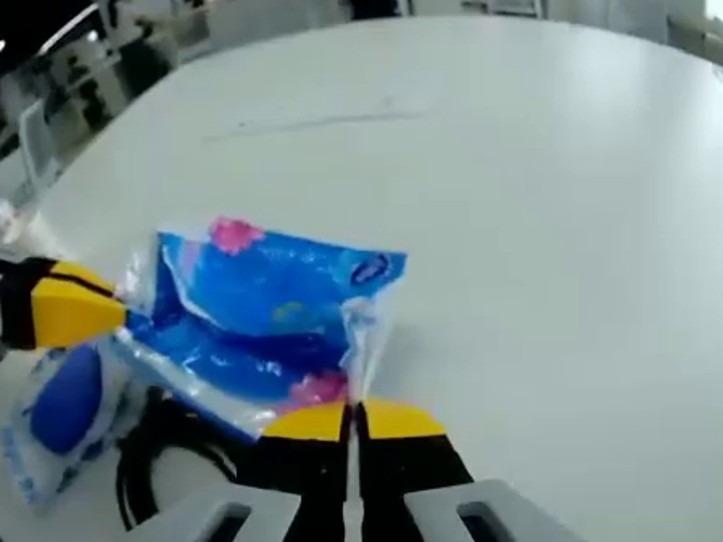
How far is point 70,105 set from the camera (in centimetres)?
274.7

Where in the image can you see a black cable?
[142, 463]

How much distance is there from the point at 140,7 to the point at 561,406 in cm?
403.8

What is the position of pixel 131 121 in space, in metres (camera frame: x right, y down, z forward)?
(-0.518, -0.332, 0.589)

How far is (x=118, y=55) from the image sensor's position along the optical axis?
223.4 cm

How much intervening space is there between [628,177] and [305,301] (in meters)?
0.315

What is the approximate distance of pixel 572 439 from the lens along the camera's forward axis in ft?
0.457

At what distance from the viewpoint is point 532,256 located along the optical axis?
215 mm

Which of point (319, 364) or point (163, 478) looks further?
point (163, 478)

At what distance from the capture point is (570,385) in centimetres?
15.8

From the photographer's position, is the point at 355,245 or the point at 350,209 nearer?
the point at 355,245

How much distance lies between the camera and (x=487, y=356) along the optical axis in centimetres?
18.0

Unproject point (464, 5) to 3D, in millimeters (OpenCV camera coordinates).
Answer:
(937, -2266, 2198)

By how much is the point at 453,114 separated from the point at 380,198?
0.522 feet

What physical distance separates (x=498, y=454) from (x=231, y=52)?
1071 millimetres

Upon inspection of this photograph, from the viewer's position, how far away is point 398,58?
48.8 cm

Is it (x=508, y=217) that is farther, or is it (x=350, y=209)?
(x=350, y=209)

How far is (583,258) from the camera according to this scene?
0.673ft
